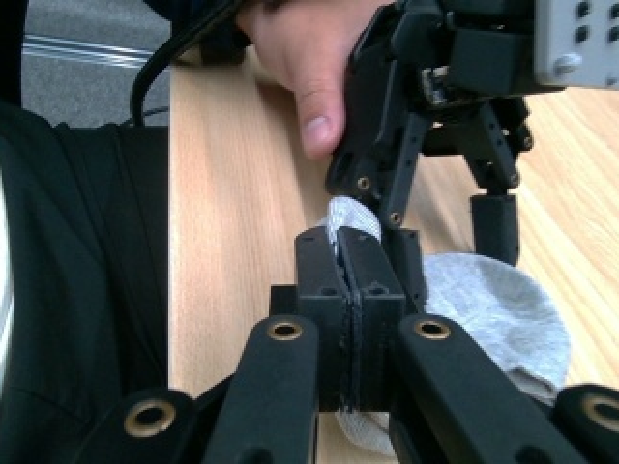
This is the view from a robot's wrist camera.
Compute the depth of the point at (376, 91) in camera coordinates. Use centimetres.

~16.2cm

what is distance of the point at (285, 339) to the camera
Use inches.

~2.6in

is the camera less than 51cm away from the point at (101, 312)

Yep

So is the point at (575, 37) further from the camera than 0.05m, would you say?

Yep

